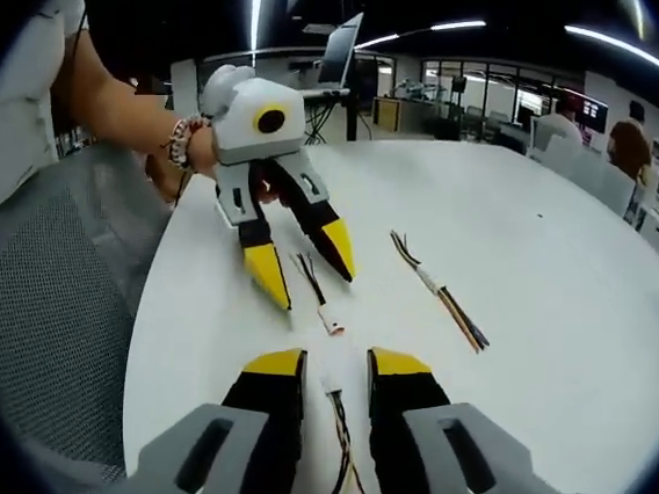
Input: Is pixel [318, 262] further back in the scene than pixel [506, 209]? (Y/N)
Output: N
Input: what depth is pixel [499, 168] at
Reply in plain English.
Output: Close to 0.533m.
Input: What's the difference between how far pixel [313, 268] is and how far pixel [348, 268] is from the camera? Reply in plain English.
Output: Estimated 0.041m.
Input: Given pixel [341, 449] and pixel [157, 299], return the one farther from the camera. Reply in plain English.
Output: Pixel [157, 299], I'd say.
